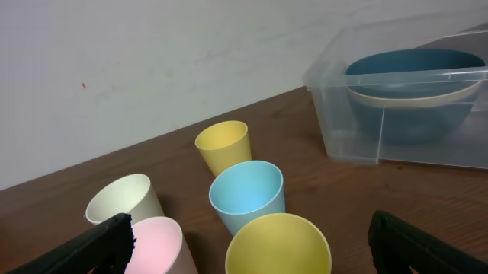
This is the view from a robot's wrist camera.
To centre the container at 395,78 in the shot, which way should the camera pan, left or right?
right
Would panning the wrist camera slightly right bring the dark blue bowl at 410,124 nearer the image centre?
yes
